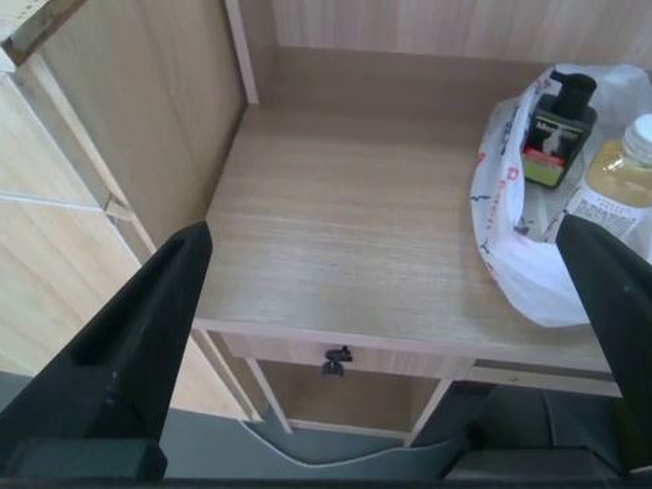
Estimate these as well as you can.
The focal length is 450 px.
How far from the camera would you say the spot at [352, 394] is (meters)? 0.997 m
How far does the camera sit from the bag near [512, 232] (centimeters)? 39.3 cm
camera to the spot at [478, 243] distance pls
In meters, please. 0.459 m
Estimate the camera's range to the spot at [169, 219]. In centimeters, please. 49.2 cm
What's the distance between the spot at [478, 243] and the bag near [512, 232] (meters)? 0.067 m
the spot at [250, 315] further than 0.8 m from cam no
